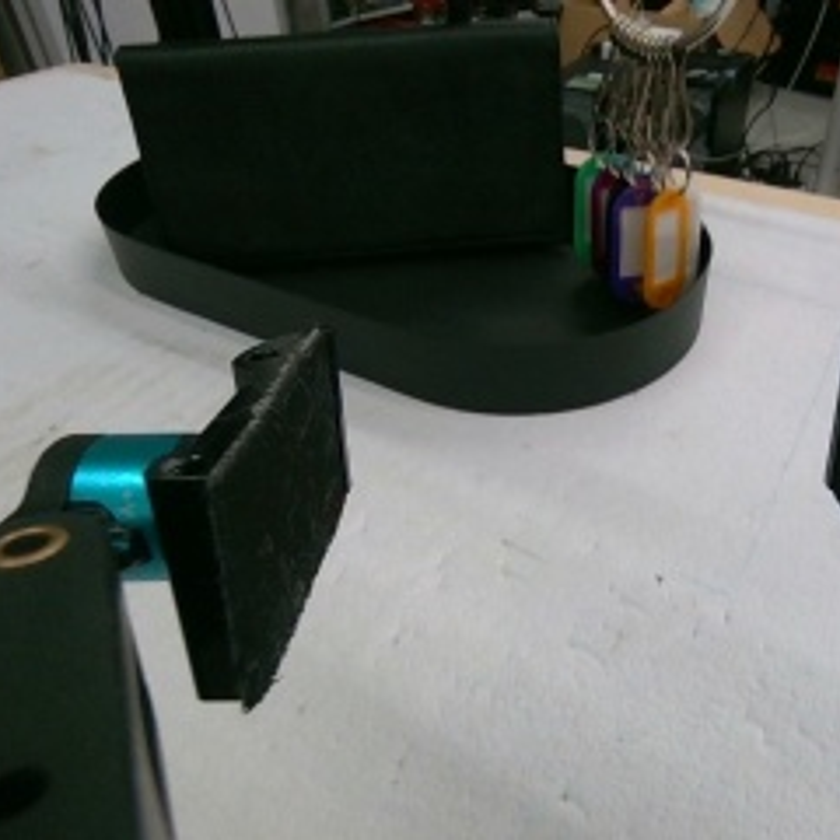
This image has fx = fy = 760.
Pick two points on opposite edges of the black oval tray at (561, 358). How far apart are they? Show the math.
Real size ≈ 24.9 cm
Edges: (119, 263), (695, 335)
Size in the image = √((695 − 119)² + (335 − 263)²) = 580 px
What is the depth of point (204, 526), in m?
0.072
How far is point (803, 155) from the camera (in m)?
2.036
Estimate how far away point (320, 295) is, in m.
0.337
